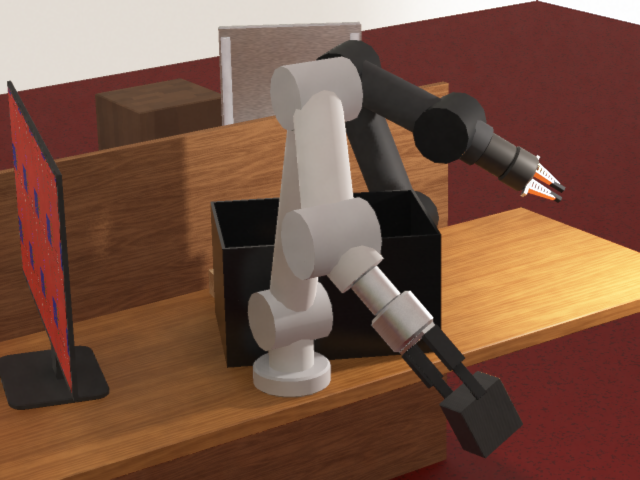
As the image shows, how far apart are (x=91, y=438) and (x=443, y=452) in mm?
1647

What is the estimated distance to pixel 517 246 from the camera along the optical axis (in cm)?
352.7

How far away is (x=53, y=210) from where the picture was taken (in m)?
2.60

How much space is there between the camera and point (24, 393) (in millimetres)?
2870

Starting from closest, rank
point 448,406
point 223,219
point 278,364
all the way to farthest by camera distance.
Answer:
point 448,406 < point 278,364 < point 223,219

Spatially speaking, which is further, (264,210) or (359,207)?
(264,210)

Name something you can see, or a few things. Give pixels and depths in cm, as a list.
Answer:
- monitor (45, 280): 282.5 cm

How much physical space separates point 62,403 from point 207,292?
543mm

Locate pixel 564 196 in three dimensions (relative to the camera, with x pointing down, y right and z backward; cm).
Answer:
(-15.6, 88.0, -614.5)

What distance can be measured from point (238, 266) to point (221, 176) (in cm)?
72.6

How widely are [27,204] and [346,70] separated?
0.67 metres

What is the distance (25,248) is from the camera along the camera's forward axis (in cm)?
308.0

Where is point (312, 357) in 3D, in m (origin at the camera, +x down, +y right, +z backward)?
(0.199, -0.013, -2.887)

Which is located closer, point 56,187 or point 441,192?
point 56,187

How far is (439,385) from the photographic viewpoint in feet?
8.06

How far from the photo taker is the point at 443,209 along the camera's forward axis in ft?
13.13

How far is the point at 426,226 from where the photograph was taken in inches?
120.29

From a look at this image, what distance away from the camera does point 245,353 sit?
2.97 metres
